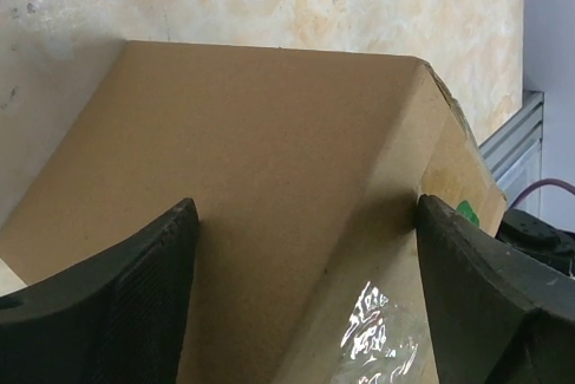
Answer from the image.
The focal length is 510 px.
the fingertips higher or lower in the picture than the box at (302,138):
lower
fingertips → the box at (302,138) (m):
0.020
